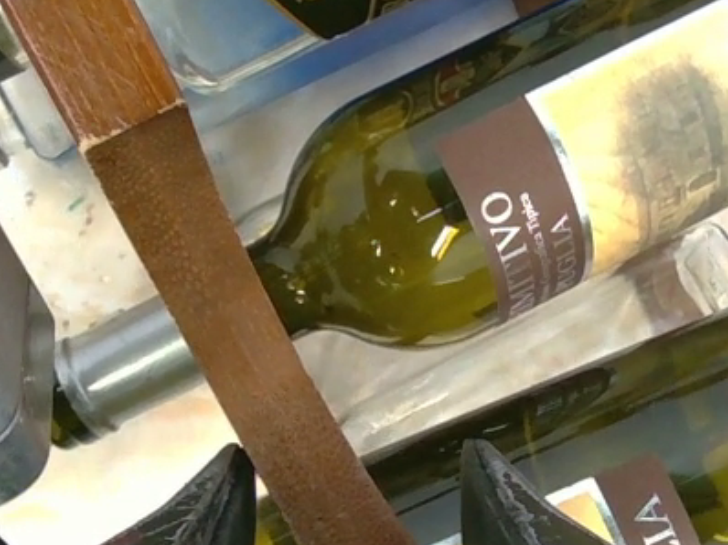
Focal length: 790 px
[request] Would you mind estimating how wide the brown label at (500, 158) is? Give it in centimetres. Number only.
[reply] 2.2
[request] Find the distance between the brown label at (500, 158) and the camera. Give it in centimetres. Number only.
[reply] 15.8
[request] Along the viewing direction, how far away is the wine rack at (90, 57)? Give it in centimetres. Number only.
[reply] 10.8
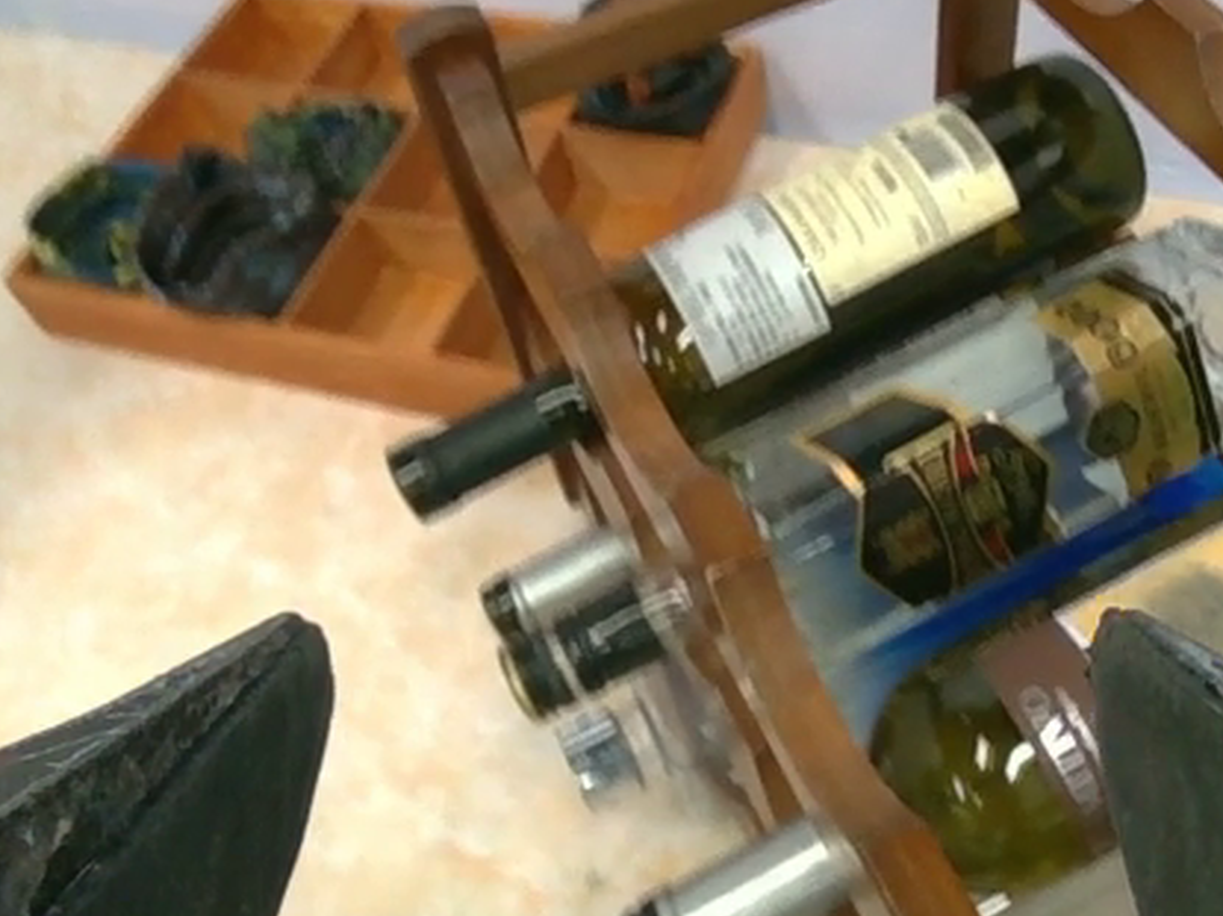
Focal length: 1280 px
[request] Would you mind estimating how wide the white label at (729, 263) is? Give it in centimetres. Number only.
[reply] 4.7
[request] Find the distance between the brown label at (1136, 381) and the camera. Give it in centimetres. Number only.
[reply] 39.5
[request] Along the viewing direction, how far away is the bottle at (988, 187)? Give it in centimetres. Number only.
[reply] 44.6
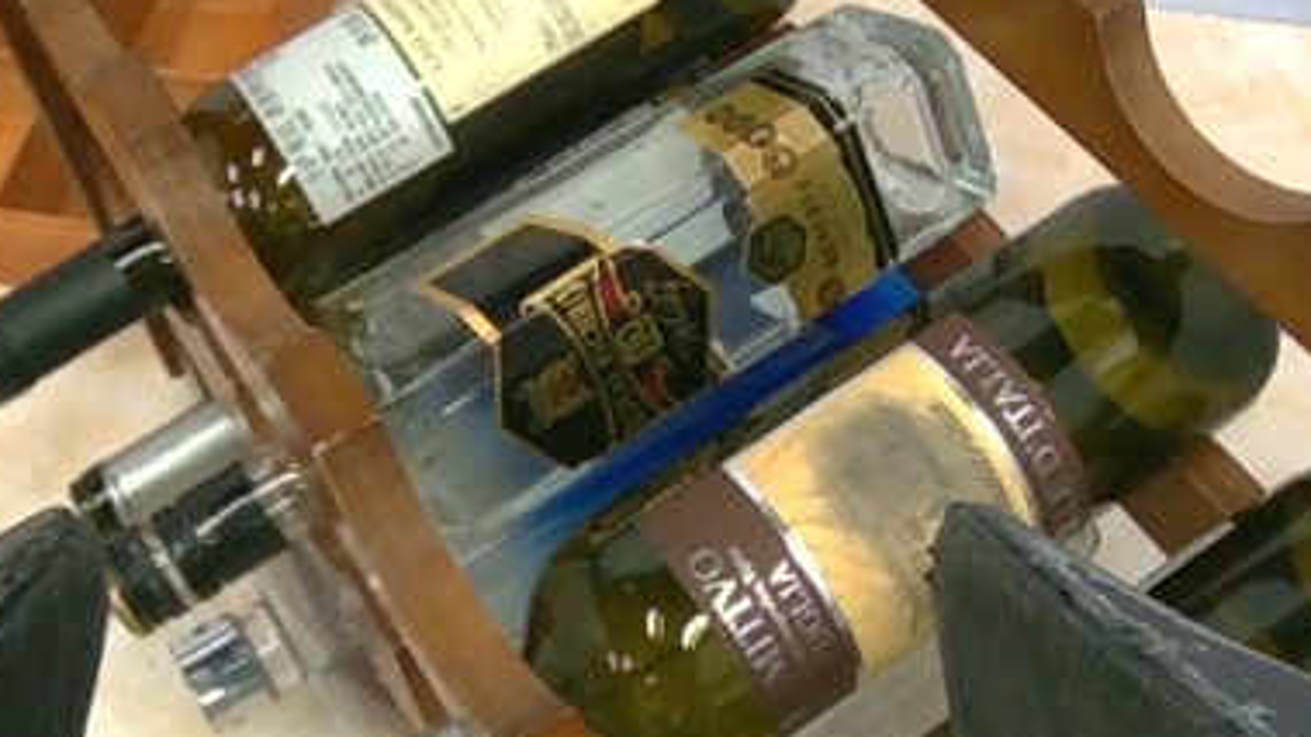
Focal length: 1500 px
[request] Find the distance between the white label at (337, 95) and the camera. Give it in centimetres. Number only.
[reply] 44.4
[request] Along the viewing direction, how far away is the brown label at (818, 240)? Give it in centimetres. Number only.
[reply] 41.9
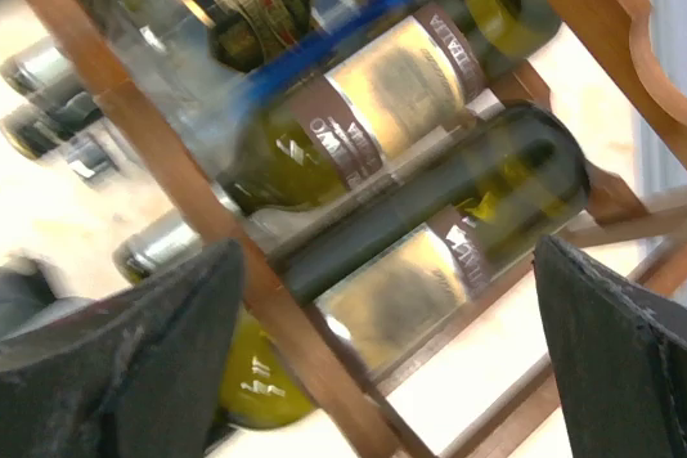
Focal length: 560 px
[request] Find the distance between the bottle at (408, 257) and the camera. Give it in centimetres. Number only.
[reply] 23.0
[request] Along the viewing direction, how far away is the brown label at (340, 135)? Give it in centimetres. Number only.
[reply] 29.3
